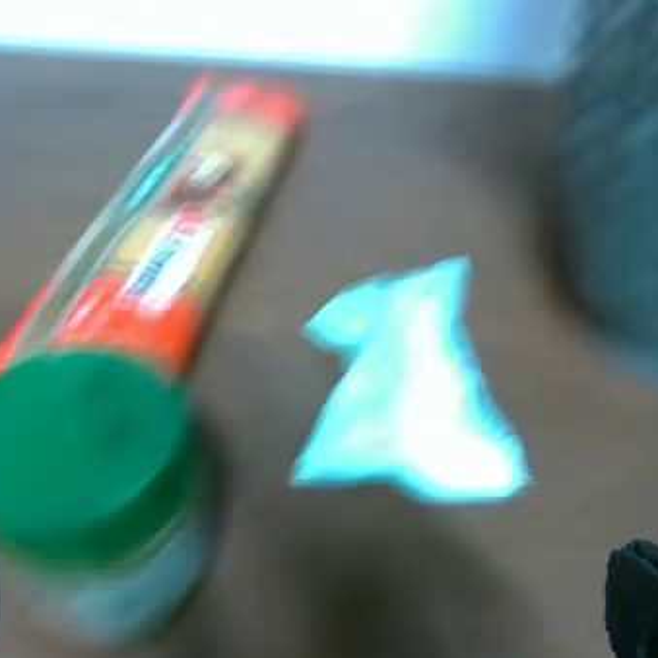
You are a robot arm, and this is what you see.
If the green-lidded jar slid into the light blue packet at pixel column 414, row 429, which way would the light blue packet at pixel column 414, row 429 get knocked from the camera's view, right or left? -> Right.
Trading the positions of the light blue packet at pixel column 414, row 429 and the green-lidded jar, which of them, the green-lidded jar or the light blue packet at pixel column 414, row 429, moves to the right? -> The green-lidded jar.
